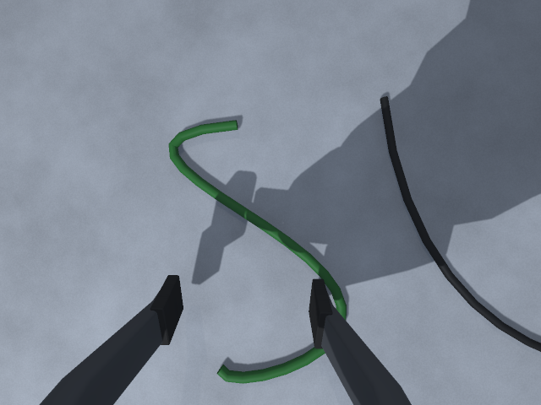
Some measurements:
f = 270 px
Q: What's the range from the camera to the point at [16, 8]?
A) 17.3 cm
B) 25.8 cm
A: A)
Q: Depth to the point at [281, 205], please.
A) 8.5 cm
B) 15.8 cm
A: B)
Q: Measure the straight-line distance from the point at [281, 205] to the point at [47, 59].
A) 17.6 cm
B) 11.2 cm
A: A)
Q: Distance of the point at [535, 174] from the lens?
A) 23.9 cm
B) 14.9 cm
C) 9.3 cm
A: B)
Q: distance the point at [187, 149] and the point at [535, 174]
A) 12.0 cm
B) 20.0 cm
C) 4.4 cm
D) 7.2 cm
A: B)
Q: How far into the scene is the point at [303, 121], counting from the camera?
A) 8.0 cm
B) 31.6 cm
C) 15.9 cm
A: C)
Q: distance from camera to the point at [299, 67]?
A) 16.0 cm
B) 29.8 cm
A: A)
